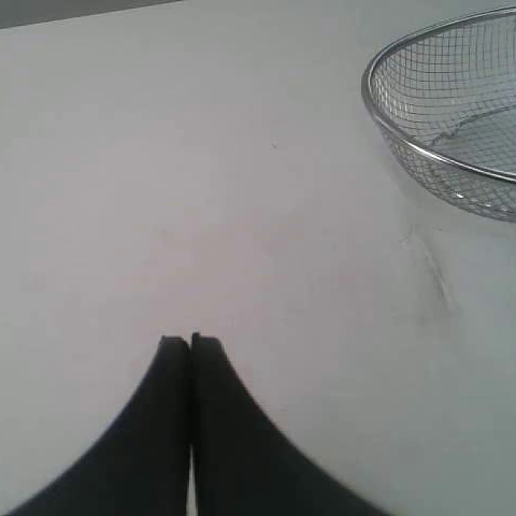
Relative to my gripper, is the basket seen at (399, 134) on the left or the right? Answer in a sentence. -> To bring the tool in line with the basket seen at (399, 134), nudge it right.
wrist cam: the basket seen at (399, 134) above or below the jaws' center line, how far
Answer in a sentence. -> For the arm to point straight at the basket seen at (399, 134), its up/down shift in the gripper's own frame is 1.8cm up.
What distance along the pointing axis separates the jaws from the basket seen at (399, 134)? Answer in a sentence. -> The remaining forward travel before the fingers are even with the basket seen at (399, 134) is 20.5cm.
